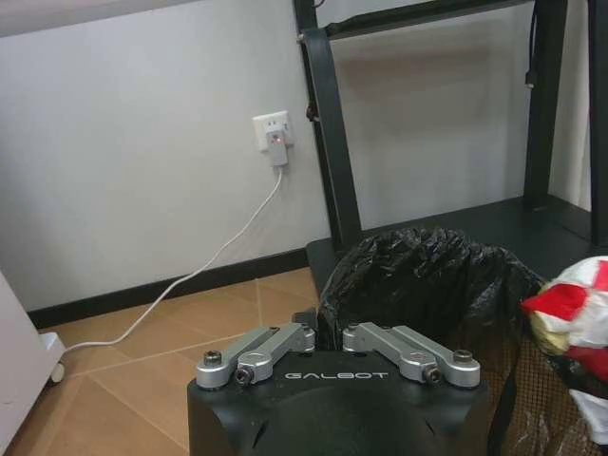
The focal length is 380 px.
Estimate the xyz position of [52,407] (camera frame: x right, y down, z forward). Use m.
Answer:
(-0.510, 0.347, 0.749)

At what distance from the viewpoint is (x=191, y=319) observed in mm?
935

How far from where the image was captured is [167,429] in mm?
655

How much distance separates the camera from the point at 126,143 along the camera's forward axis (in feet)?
2.838

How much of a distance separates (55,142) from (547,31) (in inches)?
43.25

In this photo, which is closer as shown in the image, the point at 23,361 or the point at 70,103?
the point at 23,361

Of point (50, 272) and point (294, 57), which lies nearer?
point (294, 57)

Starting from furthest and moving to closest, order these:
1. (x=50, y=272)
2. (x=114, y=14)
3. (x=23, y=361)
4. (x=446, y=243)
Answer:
(x=50, y=272) → (x=114, y=14) → (x=23, y=361) → (x=446, y=243)

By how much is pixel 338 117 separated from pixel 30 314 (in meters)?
0.962

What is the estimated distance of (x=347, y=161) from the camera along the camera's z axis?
680mm

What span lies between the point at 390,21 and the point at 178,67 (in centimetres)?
47.6

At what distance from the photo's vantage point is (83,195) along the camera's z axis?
897 mm

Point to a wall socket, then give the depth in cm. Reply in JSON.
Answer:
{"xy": [274, 133], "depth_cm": 87.9}

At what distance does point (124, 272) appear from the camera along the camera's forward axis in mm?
996

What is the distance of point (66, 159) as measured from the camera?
858 millimetres

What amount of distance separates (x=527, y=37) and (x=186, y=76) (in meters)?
0.823

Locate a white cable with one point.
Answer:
[210,261]

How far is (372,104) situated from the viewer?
3.006 feet

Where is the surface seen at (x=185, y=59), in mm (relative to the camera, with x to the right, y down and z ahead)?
(-262, -385, 813)
